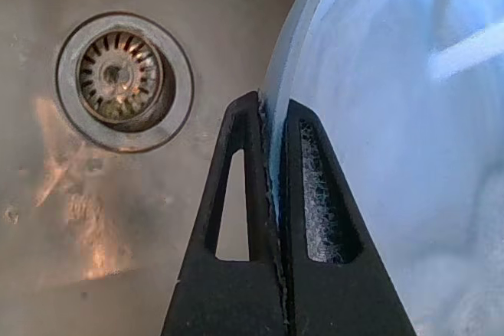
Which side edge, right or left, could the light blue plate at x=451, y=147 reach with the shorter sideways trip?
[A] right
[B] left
[A] right
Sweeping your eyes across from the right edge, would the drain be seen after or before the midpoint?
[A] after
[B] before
[A] after
